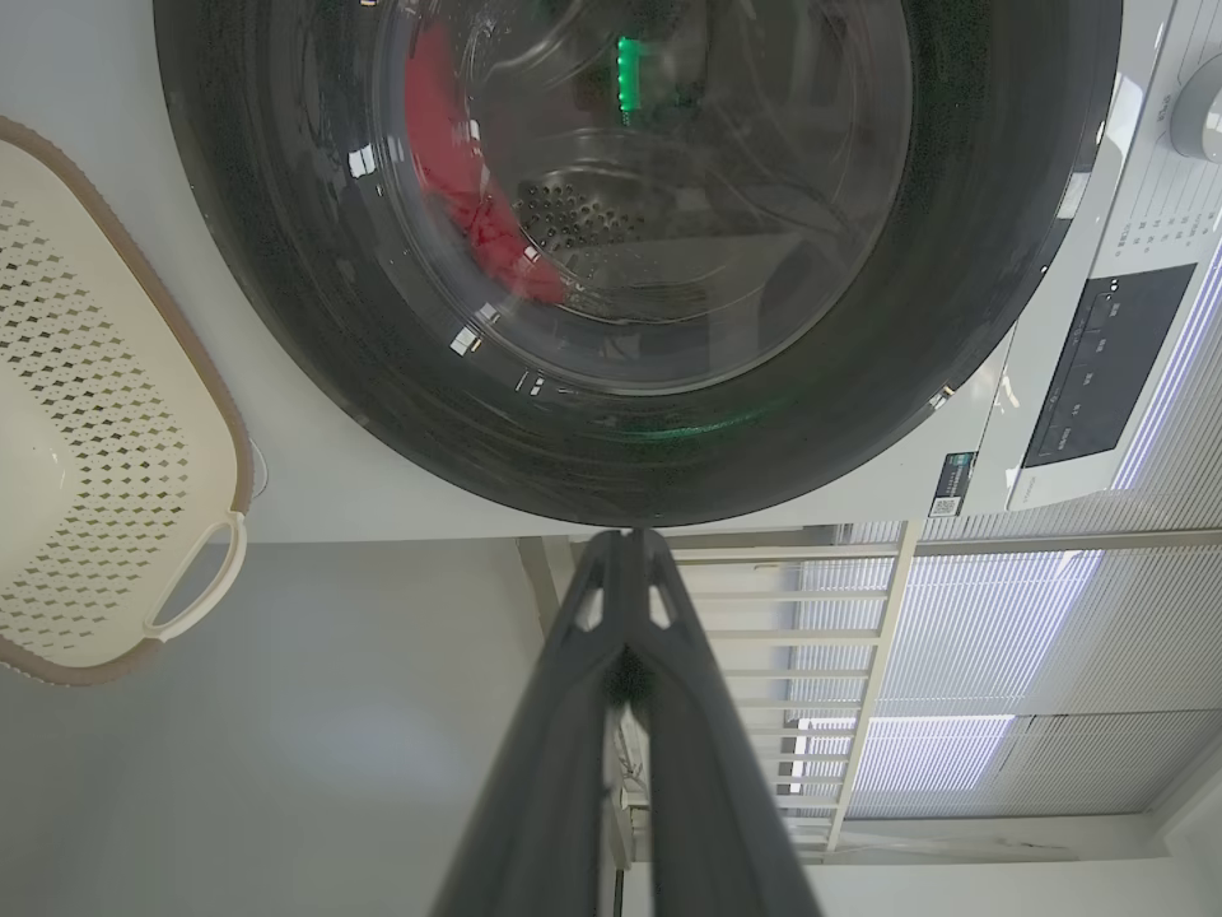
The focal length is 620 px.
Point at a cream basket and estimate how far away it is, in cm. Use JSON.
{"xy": [32, 447], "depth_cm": 43.8}
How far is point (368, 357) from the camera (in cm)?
38.3
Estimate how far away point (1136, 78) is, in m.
0.32
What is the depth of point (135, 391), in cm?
44.3
